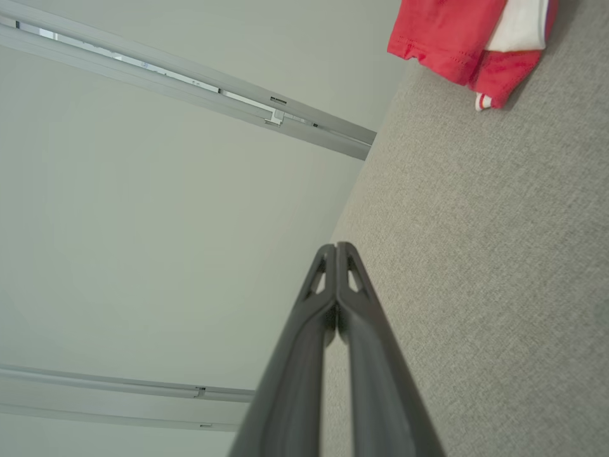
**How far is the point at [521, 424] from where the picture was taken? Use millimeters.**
137

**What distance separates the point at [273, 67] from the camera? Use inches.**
25.5

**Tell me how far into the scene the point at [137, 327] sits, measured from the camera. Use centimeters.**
97.2

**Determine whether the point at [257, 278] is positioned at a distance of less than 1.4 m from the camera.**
yes

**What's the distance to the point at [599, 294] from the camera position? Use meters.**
0.118

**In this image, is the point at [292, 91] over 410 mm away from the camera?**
yes

